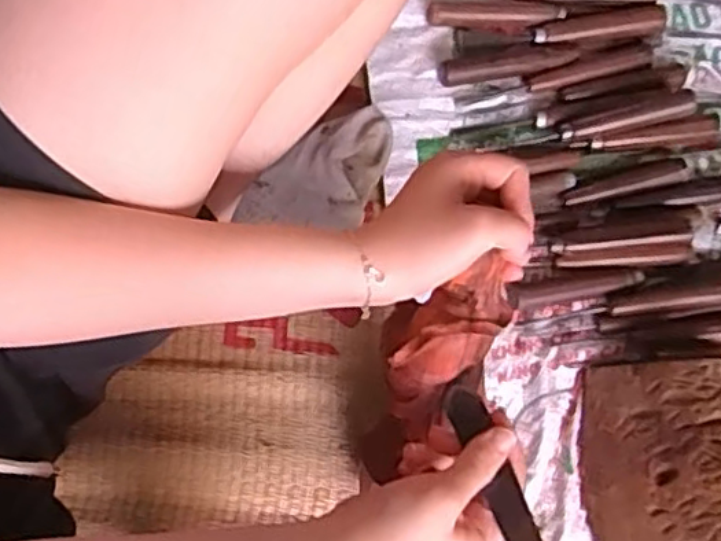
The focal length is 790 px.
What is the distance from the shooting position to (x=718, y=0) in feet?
2.443

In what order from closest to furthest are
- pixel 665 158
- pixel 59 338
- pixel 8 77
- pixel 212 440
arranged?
pixel 8 77, pixel 59 338, pixel 212 440, pixel 665 158

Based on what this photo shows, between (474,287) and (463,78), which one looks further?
(463,78)

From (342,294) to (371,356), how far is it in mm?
235

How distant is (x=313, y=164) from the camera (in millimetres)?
648

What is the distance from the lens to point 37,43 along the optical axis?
1.098 ft

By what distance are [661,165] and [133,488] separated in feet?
1.655

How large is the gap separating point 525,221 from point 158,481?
13.94 inches

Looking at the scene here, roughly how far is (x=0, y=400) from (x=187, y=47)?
0.203 m

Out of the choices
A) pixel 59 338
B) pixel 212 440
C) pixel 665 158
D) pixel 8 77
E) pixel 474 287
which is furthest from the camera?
pixel 665 158

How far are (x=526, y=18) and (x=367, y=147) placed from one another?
18.9 centimetres

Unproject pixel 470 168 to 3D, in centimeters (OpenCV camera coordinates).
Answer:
(5.7, -5.4, 43.3)

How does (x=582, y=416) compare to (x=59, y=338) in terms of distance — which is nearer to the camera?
(x=59, y=338)

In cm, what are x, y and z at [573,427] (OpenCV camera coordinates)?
(16.8, 12.6, 64.5)

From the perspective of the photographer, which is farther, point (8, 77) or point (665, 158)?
point (665, 158)

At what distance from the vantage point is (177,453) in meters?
0.601

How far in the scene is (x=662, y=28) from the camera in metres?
0.725

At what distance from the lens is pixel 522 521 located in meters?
0.439

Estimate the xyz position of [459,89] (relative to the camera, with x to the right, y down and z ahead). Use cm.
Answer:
(8.3, -15.4, 70.3)

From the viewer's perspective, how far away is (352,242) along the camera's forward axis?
0.413 metres

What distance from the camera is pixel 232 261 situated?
393 millimetres

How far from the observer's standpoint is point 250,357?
63.1 cm

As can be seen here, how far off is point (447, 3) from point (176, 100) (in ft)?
1.379
